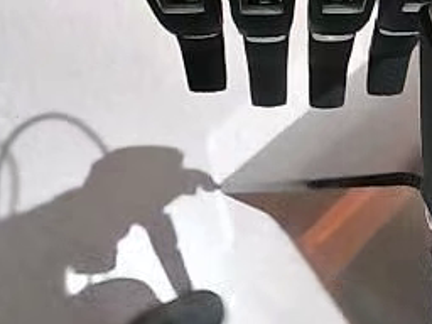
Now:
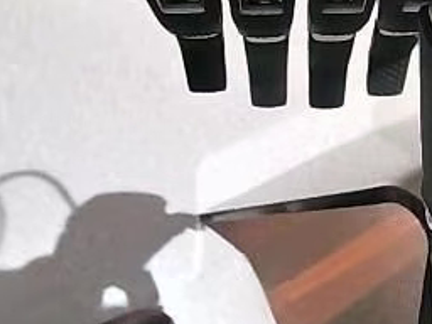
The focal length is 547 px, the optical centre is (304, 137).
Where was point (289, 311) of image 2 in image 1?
[319, 252]
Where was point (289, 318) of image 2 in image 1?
[320, 258]
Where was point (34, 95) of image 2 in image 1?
[31, 109]
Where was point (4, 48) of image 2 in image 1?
out of view
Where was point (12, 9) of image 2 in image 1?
out of view
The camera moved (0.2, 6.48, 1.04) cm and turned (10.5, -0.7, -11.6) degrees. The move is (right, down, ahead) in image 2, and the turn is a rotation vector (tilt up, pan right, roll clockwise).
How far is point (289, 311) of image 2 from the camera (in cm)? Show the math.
In image 1: (319, 252)
Lens distortion: small
Without the rotation = (319, 252) rotated by (-10.5, 0.7, 11.6) degrees = (291, 363)
Disparity in y = 363 - 311 = 52 px
Pixels from centre = 363 - 137 = 226 px
Depth = (focal length × move down - pixels from centre × move ahead) / disparity = (547 × 6.48 - 226 × 1.04) / 52 = (3544.56 - 235.04) / 52 = 3309.52 / 52 = 63.6 cm
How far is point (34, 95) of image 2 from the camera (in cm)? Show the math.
In image 1: (31, 109)
Lens distortion: small
Without the rotation = (31, 109) rotated by (-10.5, 0.7, 11.6) degrees = (41, 155)
Disparity in y = 155 - 95 = 60 px
Pixels from centre = 155 - 137 = 18 px
Depth = (focal length × move down - pixels from centre × move ahead) / disparity = (547 × 6.48 - 18 × 1.04) / 60 = (3544.56 - 18.72) / 60 = 3525.84 / 60 = 58.8 cm
